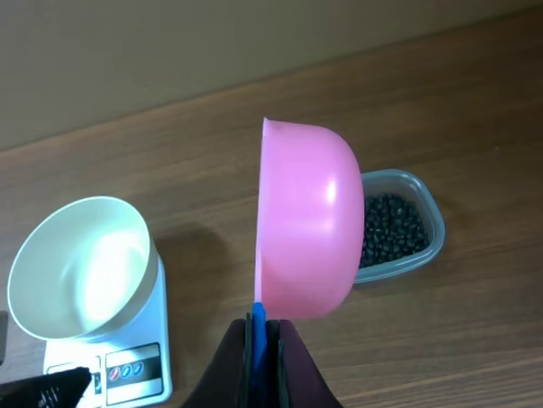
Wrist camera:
- Is distance camera to point 225,91 smaller than 0.4 metres? Yes or no?
- No
- Where along the depth axis is point 83,77, counting from the camera in meters? Answer in a sentence.
- As far as I can tell, point 83,77 is 0.577 metres from the camera.
- Can you measure point 416,133 to point 126,156 in meters? Answer in a sentence.
- In the real scene, point 416,133 and point 126,156 are separated by 0.461 metres, point to point.
- Could you work out the distance between point 10,252 and point 225,91 in meters? Answer in a sentence.
- The actual distance between point 10,252 and point 225,91 is close to 0.431 metres.
